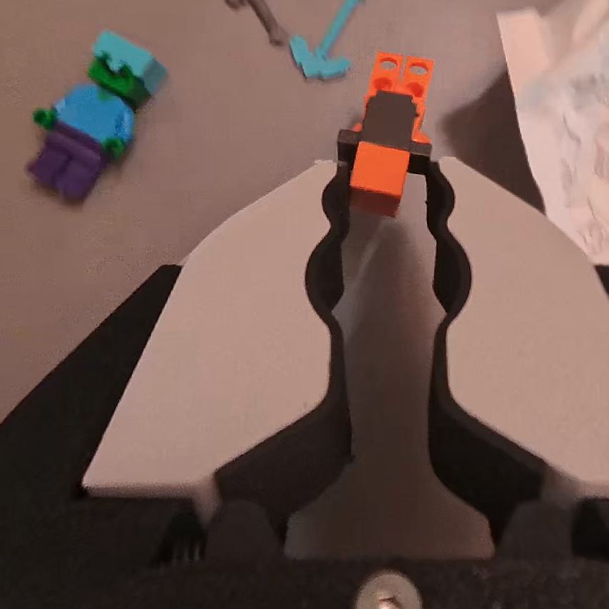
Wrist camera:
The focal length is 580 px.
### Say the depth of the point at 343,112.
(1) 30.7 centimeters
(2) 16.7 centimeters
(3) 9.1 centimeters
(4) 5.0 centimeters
2

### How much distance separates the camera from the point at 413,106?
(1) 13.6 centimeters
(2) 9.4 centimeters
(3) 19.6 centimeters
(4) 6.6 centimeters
1

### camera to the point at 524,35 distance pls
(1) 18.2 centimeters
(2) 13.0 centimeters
2

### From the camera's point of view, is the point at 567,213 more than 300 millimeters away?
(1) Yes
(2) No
2

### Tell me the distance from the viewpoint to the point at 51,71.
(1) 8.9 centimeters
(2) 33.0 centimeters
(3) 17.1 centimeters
3

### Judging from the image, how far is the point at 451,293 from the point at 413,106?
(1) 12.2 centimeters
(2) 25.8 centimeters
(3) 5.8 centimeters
3

